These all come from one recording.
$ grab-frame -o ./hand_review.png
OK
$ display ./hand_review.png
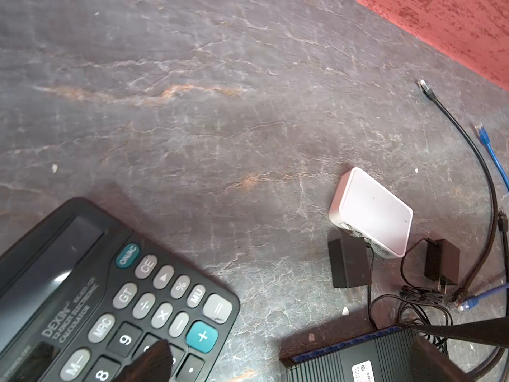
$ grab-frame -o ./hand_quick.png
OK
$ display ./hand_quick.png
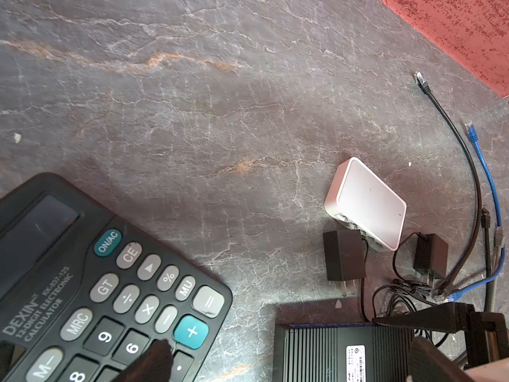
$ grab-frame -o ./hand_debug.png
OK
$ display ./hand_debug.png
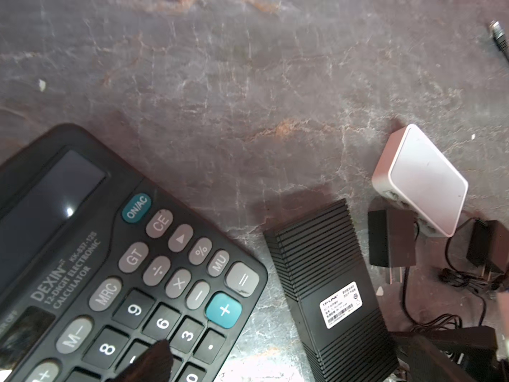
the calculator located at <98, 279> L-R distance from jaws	10 centimetres to the left.
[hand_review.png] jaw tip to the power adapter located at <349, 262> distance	17 centimetres.
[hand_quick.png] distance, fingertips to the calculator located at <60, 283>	14 centimetres.
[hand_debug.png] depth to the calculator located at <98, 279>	13 centimetres.
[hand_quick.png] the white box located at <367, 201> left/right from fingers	9 centimetres to the right.
